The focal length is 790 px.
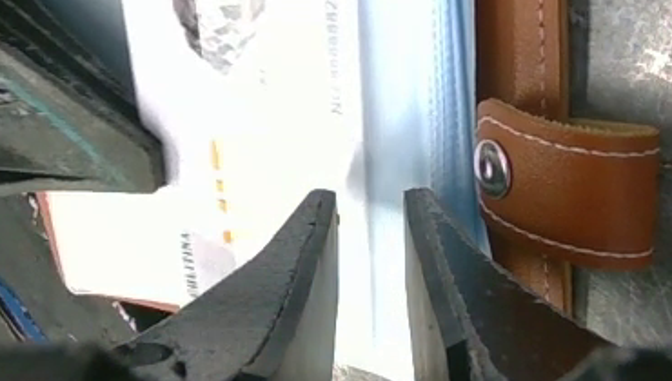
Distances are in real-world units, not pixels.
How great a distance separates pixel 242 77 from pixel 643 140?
82 millimetres

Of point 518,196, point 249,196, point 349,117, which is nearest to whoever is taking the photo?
point 518,196

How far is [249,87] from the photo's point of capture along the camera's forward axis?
162mm

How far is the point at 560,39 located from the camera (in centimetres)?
12.4

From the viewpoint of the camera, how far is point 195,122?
17.2cm

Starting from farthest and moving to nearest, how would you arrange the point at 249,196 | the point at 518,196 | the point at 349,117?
1. the point at 249,196
2. the point at 349,117
3. the point at 518,196

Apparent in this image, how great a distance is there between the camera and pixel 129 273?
0.667 ft

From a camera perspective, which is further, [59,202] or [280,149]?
[59,202]

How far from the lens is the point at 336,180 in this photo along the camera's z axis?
0.522 feet

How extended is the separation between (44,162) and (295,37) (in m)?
0.07

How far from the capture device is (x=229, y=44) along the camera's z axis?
0.16 metres

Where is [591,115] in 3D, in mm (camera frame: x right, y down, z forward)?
(43, -13, 128)

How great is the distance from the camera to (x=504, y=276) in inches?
3.94

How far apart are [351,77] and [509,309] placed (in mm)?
71

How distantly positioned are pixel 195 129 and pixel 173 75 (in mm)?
13

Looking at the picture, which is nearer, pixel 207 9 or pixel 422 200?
pixel 422 200

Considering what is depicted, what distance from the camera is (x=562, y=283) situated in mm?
135

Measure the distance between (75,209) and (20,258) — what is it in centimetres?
15.0

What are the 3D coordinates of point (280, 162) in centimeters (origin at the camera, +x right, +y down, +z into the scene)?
(-1.1, -0.6, 16.5)

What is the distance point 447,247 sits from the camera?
0.362 ft

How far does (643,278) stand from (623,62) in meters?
0.04

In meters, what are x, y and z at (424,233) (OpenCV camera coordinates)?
(0.013, 0.006, 0.118)

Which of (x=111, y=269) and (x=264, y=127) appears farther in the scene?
(x=111, y=269)
